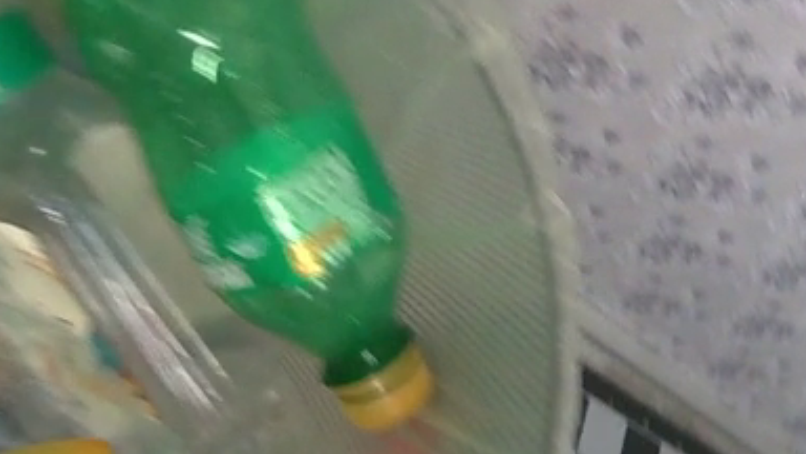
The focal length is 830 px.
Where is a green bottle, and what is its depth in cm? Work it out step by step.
Location: (189, 24)
Opposite edges: (172, 215), (364, 131)
Span in the image = sqrt((364 - 172)^2 + (215 - 131)^2) = 210 px
Real span ≈ 5.7 cm
Depth = focal length * real span / span in the image = 830 * 5.7 / 210 = 22.5 cm
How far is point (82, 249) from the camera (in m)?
0.220
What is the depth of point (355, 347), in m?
0.254
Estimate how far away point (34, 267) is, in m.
0.218
